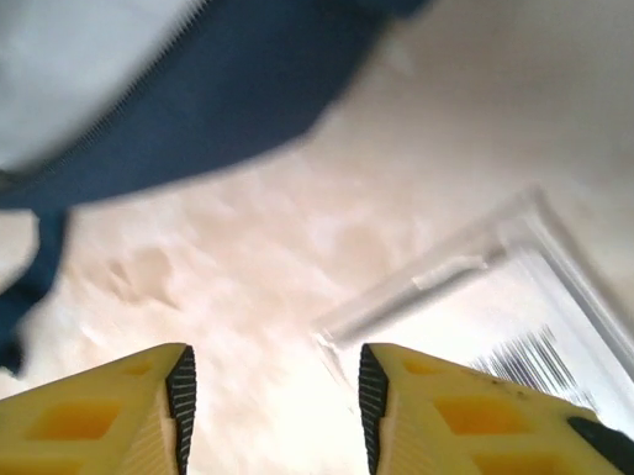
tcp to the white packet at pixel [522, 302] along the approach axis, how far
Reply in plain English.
Something like 0.042 metres.
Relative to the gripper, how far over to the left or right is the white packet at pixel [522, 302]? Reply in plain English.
0.071 metres right, approximately.
